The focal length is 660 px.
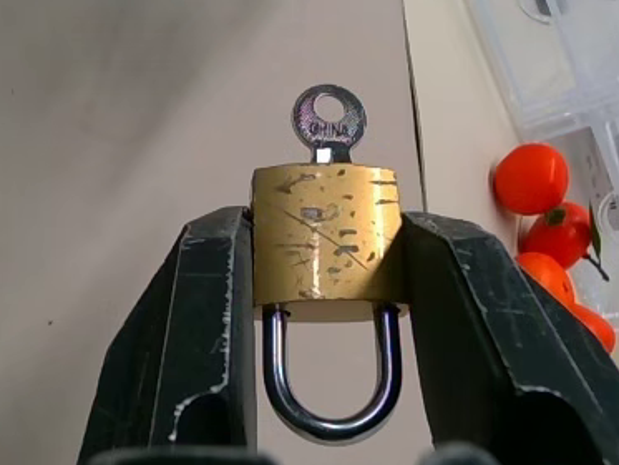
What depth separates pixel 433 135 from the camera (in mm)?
344

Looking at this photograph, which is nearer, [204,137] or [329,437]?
[329,437]

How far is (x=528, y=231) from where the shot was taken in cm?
40.0

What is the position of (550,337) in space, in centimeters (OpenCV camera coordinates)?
(2.5, 1.1, 6.9)

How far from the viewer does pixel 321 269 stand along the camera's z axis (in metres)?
0.097

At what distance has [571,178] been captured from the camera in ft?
1.402

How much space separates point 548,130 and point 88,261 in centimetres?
33.8

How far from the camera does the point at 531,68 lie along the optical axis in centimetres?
41.4

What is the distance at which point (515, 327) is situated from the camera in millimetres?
70

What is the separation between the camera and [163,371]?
6.6 cm

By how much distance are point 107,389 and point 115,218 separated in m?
0.116

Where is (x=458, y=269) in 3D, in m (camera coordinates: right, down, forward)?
(0.018, 0.004, 0.082)

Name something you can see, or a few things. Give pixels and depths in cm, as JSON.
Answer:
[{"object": "tiny silvery metal key", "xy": [329, 120], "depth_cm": 11.9}, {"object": "small brass-yellow rectangular padlock", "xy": [326, 231], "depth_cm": 9.7}]

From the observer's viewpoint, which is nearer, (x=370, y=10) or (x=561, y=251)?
(x=370, y=10)

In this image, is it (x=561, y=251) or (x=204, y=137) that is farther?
(x=561, y=251)

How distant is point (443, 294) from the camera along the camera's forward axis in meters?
0.085

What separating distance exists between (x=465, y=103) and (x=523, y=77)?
61mm

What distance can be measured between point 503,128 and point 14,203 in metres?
0.336
